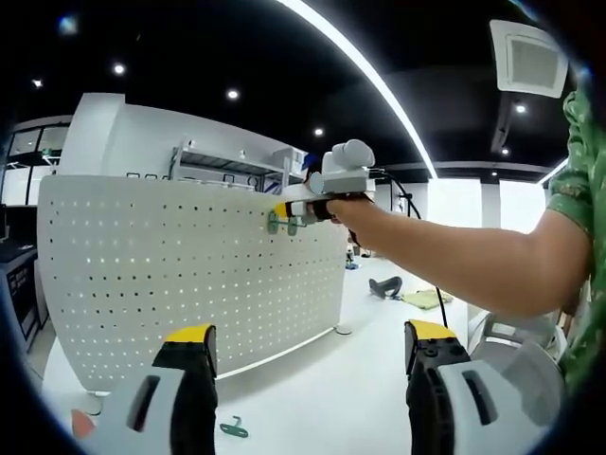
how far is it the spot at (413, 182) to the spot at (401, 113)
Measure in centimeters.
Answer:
It's about 375.5 cm.
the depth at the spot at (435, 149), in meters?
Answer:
About 3.480 m from the camera.
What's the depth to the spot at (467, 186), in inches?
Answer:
162.7 in from the camera.
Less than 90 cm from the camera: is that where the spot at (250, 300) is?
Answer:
Yep
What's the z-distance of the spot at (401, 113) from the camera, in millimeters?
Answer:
About 2051 mm from the camera.
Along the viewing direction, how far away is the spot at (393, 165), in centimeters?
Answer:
I'd say 483.1 cm.
